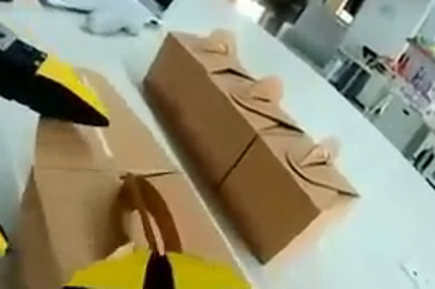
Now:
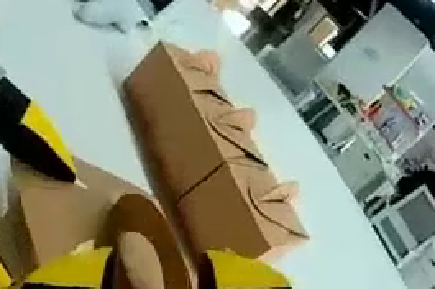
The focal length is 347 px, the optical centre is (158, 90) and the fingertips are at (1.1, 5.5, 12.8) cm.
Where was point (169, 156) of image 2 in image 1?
[202, 142]
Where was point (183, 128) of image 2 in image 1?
[209, 111]
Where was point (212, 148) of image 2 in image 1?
[242, 123]
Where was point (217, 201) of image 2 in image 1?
[258, 176]
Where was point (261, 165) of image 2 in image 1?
[296, 132]
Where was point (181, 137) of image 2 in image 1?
[209, 120]
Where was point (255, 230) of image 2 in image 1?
[302, 196]
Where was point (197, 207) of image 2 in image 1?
[240, 186]
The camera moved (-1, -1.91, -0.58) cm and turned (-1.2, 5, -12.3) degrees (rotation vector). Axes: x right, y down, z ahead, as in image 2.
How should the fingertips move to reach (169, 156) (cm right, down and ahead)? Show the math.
Match in image 1: (202, 142)
Lens distortion: small
Without the rotation = (202, 142) rotated by (1.2, -5, 12.3) degrees = (160, 139)
Disparity in y = 139 - 156 = -17 px
Pixels from centre = 139 - 90 = 49 px
Depth = (focal length · move down - pixels from centre · move ahead) / disparity = (347 · (-1.91) - 49 · (-0.58)) / (-17) = (-662.77 - (-28.42)) / (-17) = -634.35 / (-17) = 37.3 cm
Right of the camera ≈ 1.3 cm
Down from the camera ≈ 7.3 cm
Offset = (right, down, depth) - fingertips = (1.3, 7.3, 37.3) - (1.1, 5.5, 12.8) = (0.2, 1.8, 24.5) cm
Between the fingers? no
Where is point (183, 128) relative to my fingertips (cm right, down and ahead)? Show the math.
Match in image 1: (209, 111)
Lens distortion: small
Without the rotation = (209, 111) rotated by (1.2, -5, 12.3) degrees = (174, 111)
Disparity in y = 111 - 128 = -17 px
Pixels from centre = 111 - 90 = 21 px
Depth = (focal length · move down - pixels from centre · move ahead) / disparity = (347 · (-1.91) - 21 · (-0.58)) / (-17) = (-662.77 - (-12.18)) / (-17) = -650.59 / (-17) = 38.3 cm
Right of the camera = (x - centre x) · depth / focal length = (183 - 158) · 38.3 / 347 = 2.8 cm
Down from the camera = (y - centre y) · depth / focal length = (128 - 90) · 38.3 / 347 = 4.2 cm
Offset = (right, down, depth) - fingertips = (2.8, 4.2, 38.3) - (1.1, 5.5, 12.8) = (1.7, -1.3, 25.5) cm
Between the fingers? no
